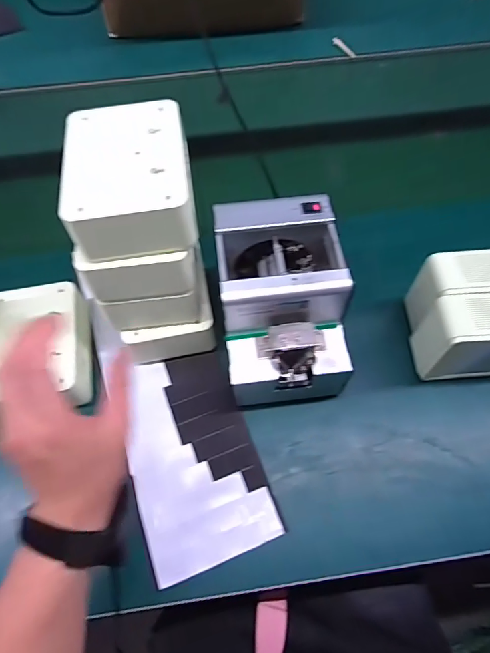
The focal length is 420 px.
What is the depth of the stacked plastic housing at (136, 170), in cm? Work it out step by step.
Opposite edges: (128, 104), (127, 258)
Real span ≈ 14.1 cm
Span in the image = √((128 - 127)² + (258 - 104)²) = 154 px
Distance from the camera = focal length × real span / span in the image = 420 × 14.1 / 154 = 38.5 cm
